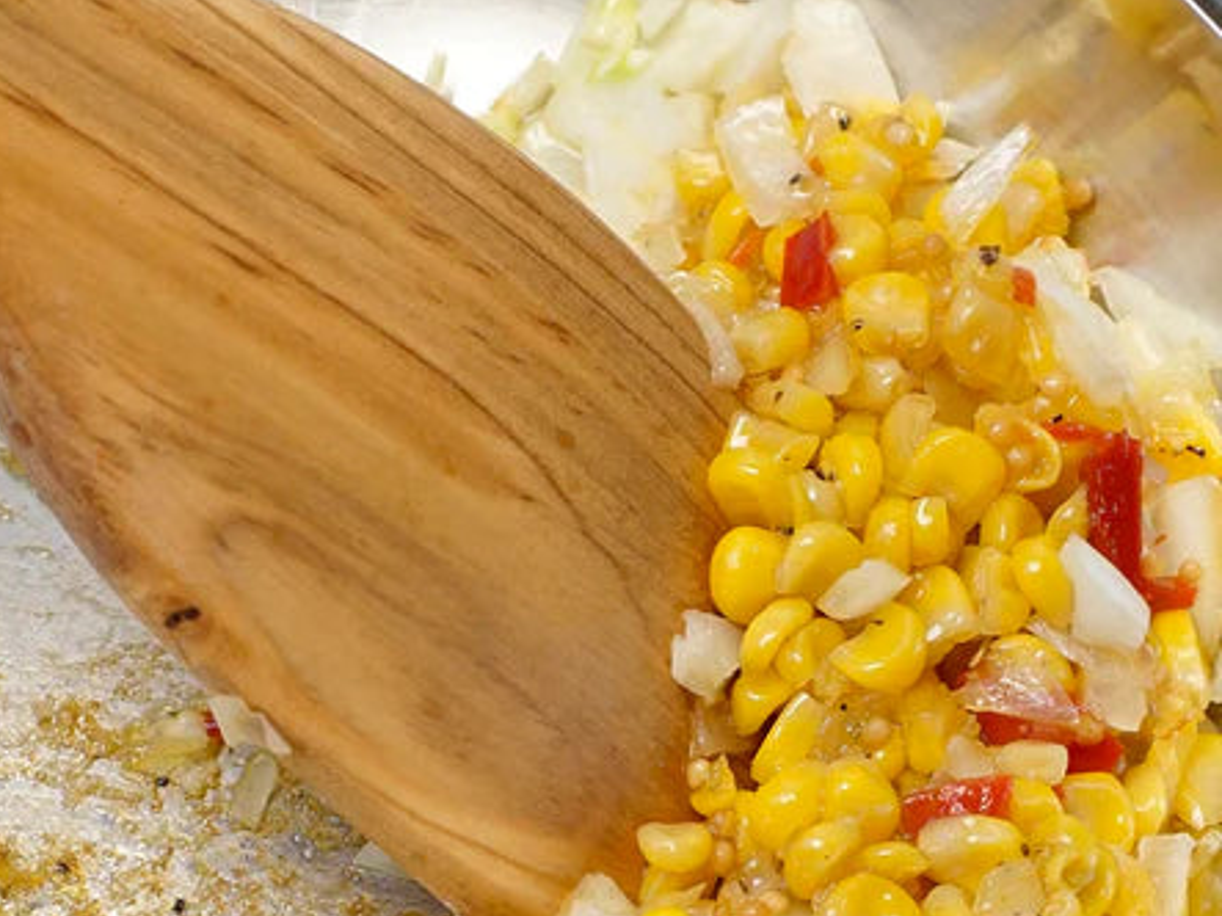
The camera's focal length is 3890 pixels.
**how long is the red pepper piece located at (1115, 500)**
1.3 cm.

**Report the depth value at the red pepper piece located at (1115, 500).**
32.8 cm.

